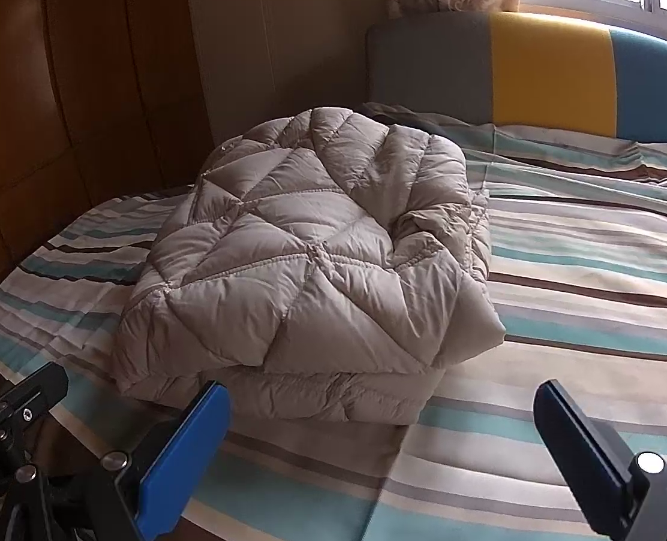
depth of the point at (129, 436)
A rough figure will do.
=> Its depth is about 243 mm.
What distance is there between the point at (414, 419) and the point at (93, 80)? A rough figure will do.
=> It's about 1538 mm.
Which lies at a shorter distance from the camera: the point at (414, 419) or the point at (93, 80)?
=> The point at (414, 419) sits closer.
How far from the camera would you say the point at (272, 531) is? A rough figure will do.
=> Somewhere near 177 mm.
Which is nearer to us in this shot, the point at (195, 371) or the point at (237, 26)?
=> The point at (195, 371) sits closer.
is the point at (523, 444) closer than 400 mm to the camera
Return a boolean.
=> true
